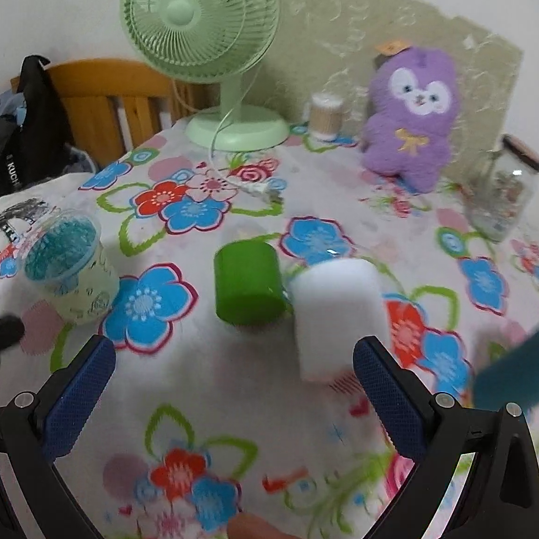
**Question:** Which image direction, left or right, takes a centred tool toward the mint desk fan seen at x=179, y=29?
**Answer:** Left.

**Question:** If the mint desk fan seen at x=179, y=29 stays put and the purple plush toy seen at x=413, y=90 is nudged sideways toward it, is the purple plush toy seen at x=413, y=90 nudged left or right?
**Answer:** Left.

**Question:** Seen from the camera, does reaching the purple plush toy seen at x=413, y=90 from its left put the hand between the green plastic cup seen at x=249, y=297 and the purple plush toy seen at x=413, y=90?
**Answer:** Yes.

